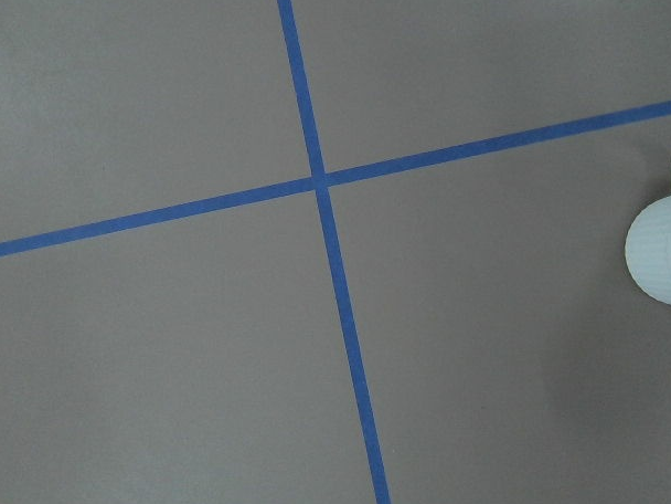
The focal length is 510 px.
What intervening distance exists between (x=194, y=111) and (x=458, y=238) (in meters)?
0.216

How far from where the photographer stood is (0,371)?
386mm

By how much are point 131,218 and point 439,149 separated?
0.233 m

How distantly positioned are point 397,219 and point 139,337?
21.1 cm

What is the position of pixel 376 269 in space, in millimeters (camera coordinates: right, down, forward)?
(30, 12, 374)

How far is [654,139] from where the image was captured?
36.6 cm

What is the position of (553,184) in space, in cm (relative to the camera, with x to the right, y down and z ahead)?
(15.6, -4.9, 36.9)

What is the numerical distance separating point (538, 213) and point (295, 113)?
19.0cm

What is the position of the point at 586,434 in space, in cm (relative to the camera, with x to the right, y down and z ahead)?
(17.9, 13.0, 36.5)

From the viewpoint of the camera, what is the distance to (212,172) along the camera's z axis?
1.250ft

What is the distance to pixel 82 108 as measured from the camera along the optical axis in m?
0.386

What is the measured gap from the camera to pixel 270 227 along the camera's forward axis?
0.378 meters

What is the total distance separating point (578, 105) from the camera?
0.369 meters

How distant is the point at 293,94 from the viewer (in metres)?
0.379

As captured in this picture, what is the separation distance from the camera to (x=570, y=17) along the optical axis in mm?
370

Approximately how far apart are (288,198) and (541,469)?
0.266 meters

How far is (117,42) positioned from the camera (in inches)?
15.19

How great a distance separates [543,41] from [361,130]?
5.72 inches
